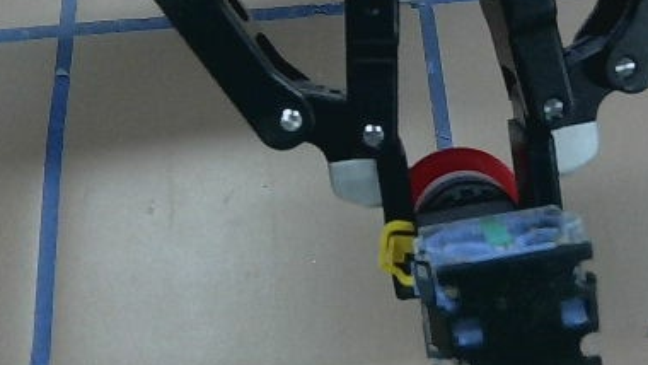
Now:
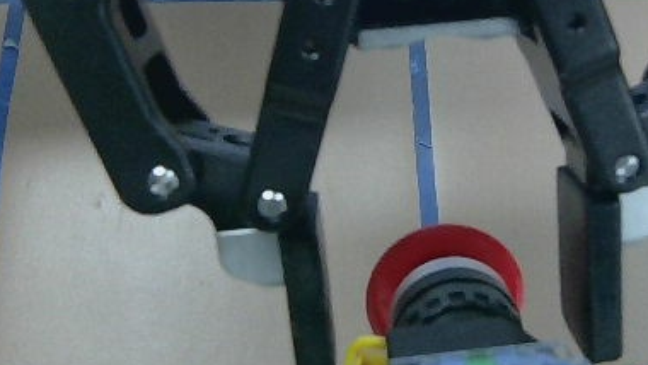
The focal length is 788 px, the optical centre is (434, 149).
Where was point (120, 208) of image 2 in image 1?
[171, 211]
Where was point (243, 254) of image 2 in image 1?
moved
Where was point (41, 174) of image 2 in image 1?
[97, 187]
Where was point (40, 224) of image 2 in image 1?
[98, 231]
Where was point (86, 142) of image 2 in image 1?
[135, 155]
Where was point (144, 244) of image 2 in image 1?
[193, 243]
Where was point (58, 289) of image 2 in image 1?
[119, 288]
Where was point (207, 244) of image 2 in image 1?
[251, 240]
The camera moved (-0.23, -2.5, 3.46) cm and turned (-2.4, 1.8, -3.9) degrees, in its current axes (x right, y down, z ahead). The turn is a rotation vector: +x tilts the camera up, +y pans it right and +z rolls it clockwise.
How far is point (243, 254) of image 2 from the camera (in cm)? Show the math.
In image 1: it moved, so can't triangulate
Depth ≈ 14.8 cm
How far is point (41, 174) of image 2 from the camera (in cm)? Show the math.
In image 1: (97, 187)
Lens distortion: small
With the camera's turn undone = (97, 187) rotated by (2.4, -1.8, 3.9) degrees = (67, 130)
Shift in y = 130 - 174 = -44 px
Pixels from centre = 130 - 149 = -19 px
Depth = (focal length · move down - pixels from centre · move ahead) / shift = (788 · (-2.5) - (-19) · 3.46) / (-44) = (-1970 - (-65.74)) / (-44) = -1904.26 / (-44) = 43.3 cm
